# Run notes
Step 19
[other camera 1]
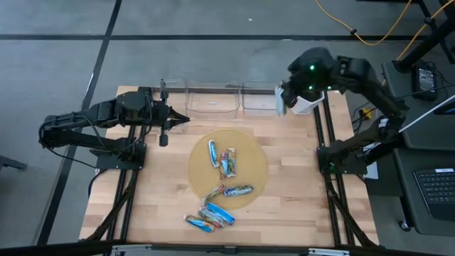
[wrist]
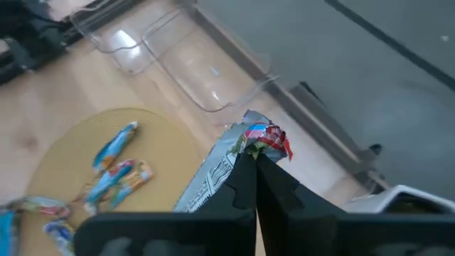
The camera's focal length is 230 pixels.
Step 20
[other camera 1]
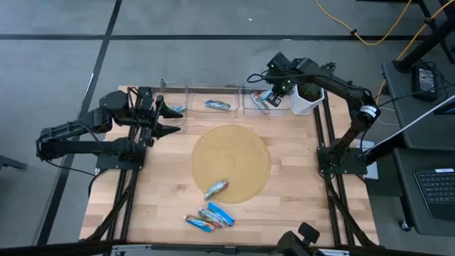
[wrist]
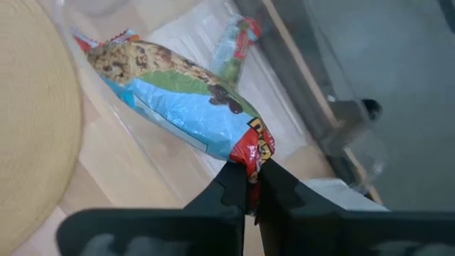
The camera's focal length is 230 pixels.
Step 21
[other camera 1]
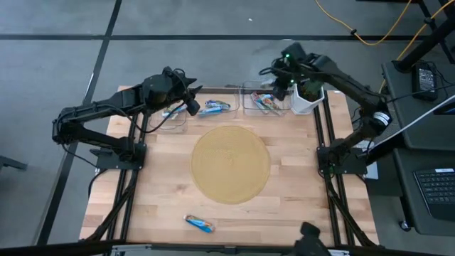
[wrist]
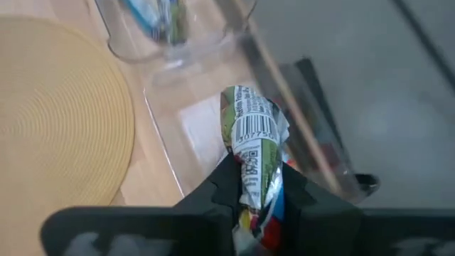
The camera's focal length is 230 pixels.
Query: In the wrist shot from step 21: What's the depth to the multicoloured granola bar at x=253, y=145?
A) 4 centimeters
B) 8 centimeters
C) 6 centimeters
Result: B
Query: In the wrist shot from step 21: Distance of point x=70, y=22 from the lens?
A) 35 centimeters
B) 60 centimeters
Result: A
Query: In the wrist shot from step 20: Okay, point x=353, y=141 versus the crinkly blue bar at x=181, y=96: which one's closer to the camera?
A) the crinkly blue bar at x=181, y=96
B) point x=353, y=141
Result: A
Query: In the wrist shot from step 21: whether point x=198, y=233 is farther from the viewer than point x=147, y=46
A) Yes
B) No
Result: B
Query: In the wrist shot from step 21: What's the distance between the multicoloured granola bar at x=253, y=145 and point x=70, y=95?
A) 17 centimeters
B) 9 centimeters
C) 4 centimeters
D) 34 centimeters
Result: D
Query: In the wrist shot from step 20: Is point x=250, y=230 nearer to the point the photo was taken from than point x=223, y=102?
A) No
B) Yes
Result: A
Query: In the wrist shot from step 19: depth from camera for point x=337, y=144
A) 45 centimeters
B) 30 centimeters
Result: A
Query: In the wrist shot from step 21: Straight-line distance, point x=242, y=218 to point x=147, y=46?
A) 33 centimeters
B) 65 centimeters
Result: A
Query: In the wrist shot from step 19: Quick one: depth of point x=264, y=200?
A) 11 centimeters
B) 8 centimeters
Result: B
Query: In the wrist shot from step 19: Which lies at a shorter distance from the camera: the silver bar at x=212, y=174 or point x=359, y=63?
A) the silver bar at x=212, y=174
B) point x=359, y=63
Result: A
